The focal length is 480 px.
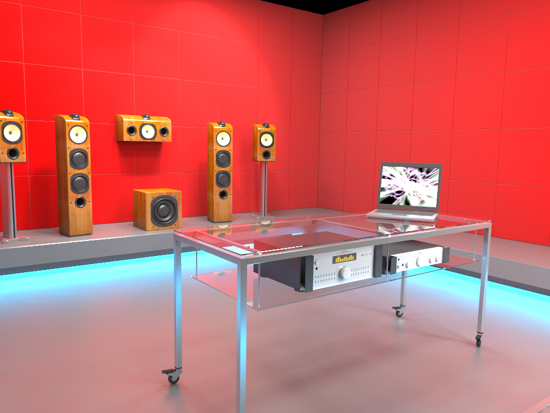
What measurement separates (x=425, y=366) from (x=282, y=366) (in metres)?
0.70

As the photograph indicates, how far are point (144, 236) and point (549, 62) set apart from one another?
376 centimetres

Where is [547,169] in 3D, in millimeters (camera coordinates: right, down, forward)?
(2302, -311, 4030)

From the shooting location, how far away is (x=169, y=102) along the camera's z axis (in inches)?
200

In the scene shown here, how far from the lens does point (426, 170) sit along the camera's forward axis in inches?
104

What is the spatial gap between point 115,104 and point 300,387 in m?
3.63

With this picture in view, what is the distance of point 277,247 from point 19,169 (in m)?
3.50

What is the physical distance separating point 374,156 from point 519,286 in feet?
7.76

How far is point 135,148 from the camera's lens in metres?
4.91

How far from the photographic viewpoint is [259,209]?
5.90 m

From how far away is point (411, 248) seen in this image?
2324 mm

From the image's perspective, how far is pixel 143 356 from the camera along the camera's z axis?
2.38m

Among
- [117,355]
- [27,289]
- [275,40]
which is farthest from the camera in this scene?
[275,40]

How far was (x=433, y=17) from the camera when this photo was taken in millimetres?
4832

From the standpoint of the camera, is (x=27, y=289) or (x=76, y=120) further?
(x=76, y=120)

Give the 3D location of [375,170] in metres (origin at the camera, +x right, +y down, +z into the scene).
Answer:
(1.18, -0.43, 5.59)

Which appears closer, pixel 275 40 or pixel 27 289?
pixel 27 289

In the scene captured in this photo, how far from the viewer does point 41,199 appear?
4.44m

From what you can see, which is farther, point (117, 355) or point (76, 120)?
point (76, 120)

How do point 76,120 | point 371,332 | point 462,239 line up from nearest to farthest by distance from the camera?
point 371,332 < point 76,120 < point 462,239

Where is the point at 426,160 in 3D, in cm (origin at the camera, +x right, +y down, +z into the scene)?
(159, -48, 500)

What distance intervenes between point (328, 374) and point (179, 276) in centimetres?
84

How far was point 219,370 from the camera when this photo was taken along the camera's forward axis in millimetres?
2245
